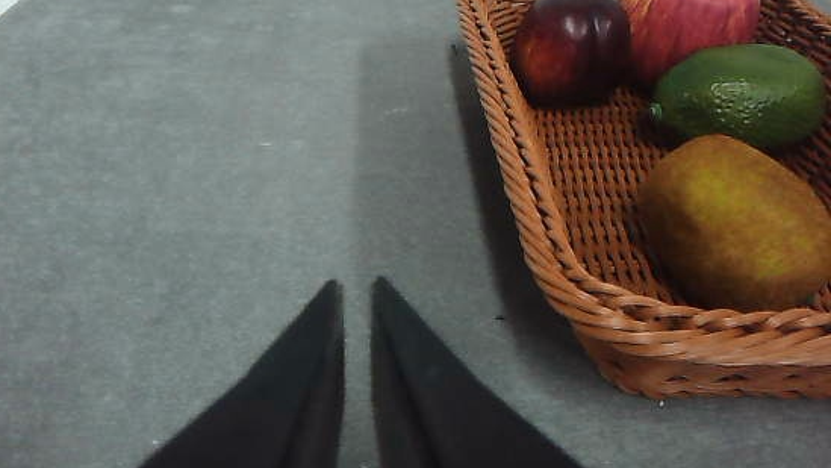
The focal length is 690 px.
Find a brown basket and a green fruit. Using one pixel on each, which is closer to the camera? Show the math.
Brown basket: pixel (574, 164), depth ≈ 34.5 cm
Green fruit: pixel (737, 227), depth ≈ 24.5 cm
Compare the depths: 24.5 < 34.5
Closer to the camera: green fruit
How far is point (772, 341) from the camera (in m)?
0.192
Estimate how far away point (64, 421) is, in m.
0.235
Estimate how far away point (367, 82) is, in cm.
44.0
